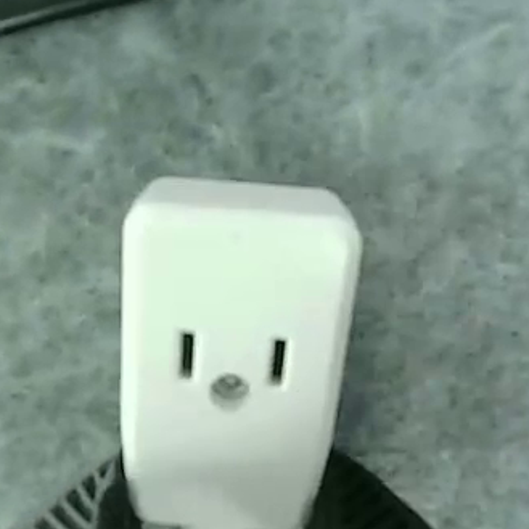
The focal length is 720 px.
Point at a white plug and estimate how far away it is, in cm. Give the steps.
Pixel: (240, 272)
Endpoints: (122, 364), (342, 379)
Size in pixels = sqrt((342 - 122)**2 + (379 - 364)**2) = 221 px
Physical size ~ 3.0 cm
Distance from the camera = focal length * physical size / size in pixels = 720 * 3.0 / 221 = 9.8 cm
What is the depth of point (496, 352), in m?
0.124
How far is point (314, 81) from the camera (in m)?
0.117
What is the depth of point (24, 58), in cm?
11.6
